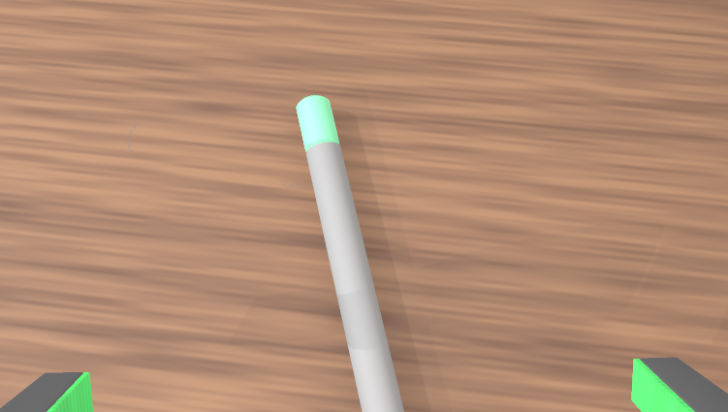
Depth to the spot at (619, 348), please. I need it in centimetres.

approx. 15.5 centimetres

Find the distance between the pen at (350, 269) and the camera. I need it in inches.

approx. 6.1 inches

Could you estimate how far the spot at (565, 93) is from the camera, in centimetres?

approx. 18.0 centimetres

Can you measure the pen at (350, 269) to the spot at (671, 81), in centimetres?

approx. 10.5 centimetres

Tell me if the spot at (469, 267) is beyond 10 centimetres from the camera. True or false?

true

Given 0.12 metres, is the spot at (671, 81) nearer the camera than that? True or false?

false

